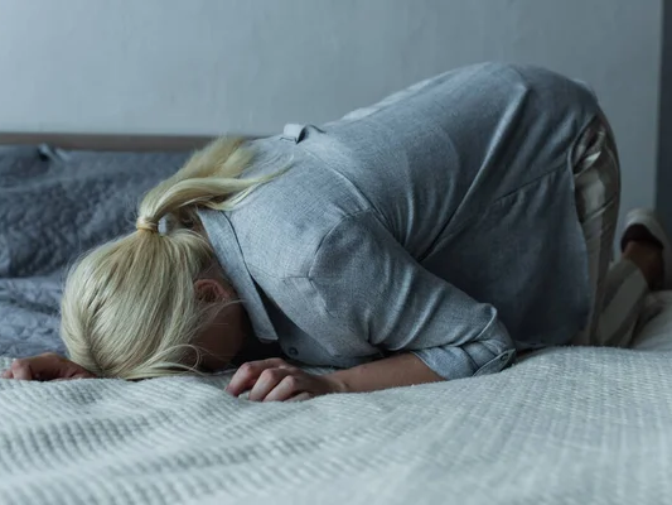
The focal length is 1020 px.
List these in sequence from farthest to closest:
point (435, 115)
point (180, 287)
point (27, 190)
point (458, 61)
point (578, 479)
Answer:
point (458, 61), point (27, 190), point (435, 115), point (180, 287), point (578, 479)

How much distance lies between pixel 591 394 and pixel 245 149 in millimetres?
581

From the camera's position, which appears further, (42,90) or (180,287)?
(42,90)

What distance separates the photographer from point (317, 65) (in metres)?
2.24

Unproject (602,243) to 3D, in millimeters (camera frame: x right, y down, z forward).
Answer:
(387, -14, 1482)

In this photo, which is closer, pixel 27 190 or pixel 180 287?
pixel 180 287

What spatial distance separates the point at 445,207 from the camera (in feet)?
4.28

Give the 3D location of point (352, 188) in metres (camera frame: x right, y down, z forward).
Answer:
(0.02, -0.08, 1.21)

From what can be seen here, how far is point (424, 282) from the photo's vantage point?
1.17 meters

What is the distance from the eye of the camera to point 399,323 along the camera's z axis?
117cm

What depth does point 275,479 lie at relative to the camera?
28.7 inches

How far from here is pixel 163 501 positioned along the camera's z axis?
0.69m

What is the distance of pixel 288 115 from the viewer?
2.24 metres

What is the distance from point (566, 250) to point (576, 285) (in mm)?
54

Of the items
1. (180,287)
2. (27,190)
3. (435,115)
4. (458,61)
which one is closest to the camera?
(180,287)

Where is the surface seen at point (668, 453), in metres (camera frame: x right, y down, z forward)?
(0.25, 0.15, 0.78)

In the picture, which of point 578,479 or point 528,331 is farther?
point 528,331

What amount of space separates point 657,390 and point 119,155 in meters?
1.29

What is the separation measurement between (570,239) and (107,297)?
26.3 inches

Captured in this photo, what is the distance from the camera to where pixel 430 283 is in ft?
3.86

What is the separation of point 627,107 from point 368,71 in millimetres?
656

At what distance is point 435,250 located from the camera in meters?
1.31

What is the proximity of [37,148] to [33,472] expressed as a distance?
1359 millimetres
